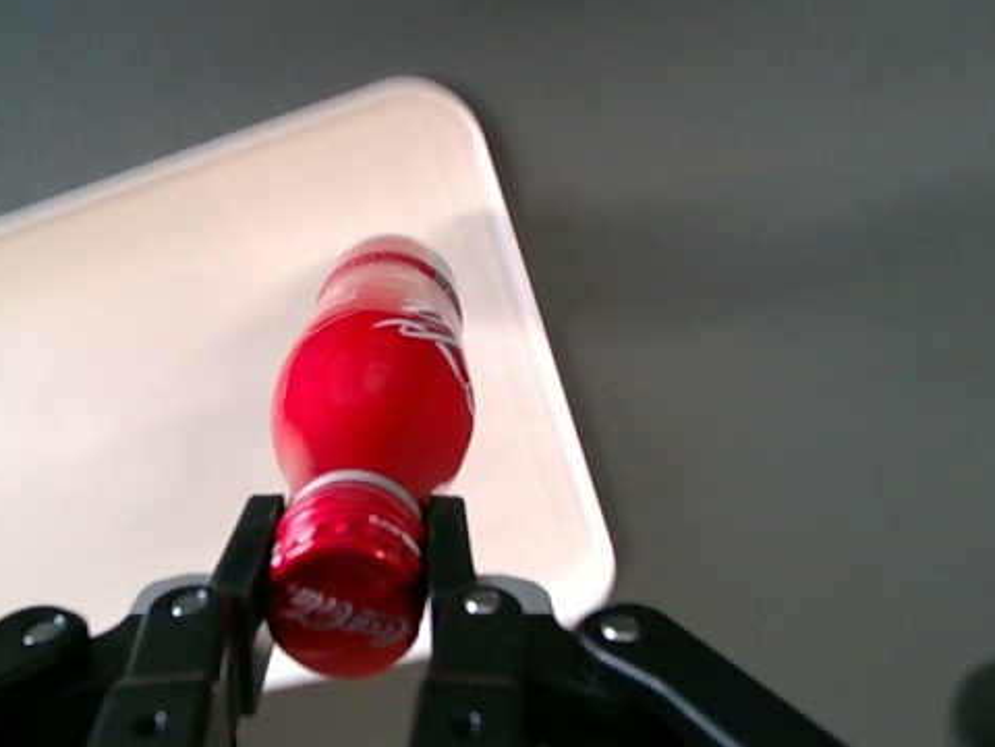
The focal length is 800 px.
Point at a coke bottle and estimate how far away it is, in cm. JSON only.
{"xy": [370, 399], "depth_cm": 16.8}
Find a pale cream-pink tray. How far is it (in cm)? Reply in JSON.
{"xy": [57, 391], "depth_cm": 39.9}
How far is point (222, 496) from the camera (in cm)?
40.1
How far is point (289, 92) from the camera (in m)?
0.355
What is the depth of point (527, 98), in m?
0.344
